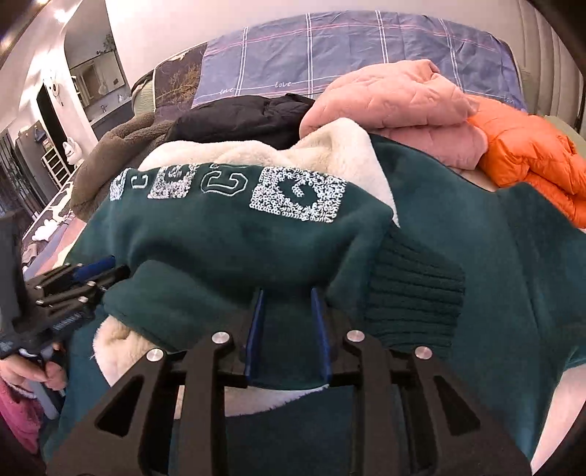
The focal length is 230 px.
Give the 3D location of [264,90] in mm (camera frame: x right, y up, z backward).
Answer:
(-105, 606, -806)

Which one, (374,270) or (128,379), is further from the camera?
(374,270)

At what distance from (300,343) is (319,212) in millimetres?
68

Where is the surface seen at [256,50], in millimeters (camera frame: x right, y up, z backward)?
(-153, 848, -769)

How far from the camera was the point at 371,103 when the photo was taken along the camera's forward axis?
7.33 inches

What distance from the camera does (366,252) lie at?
0.346 feet

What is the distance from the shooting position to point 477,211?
0.408 ft

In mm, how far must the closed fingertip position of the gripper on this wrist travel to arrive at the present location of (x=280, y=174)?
73

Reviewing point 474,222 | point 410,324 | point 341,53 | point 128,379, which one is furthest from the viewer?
point 341,53

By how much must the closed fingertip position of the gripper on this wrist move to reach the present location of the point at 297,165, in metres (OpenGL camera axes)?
(0.006, 0.092, -0.048)

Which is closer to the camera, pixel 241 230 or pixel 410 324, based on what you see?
pixel 410 324

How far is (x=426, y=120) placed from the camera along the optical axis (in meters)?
0.182

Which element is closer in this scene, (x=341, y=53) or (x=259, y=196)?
(x=259, y=196)

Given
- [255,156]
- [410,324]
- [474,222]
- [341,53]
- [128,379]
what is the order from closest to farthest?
[128,379], [410,324], [474,222], [255,156], [341,53]

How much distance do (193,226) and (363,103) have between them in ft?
0.635

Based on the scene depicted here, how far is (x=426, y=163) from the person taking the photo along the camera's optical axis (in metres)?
0.165

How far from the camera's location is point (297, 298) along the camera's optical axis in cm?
11.7

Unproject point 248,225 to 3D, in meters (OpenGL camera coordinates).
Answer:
(-0.023, 0.005, -0.126)

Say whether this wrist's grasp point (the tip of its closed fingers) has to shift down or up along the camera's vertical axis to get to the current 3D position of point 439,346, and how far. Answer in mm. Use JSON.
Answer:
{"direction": "down", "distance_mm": 24}

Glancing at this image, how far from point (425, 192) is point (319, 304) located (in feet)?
0.433

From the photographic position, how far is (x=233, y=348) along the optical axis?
0.235 feet

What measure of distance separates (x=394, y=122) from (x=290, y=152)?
0.115 metres

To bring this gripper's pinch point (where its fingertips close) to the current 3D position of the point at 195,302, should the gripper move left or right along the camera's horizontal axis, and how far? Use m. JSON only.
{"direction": "left", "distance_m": 0.056}

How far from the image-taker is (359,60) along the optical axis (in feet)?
2.165

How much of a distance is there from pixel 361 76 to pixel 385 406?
30.6 centimetres

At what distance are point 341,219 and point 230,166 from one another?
0.275 feet

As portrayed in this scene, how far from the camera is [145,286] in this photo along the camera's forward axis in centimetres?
12.1
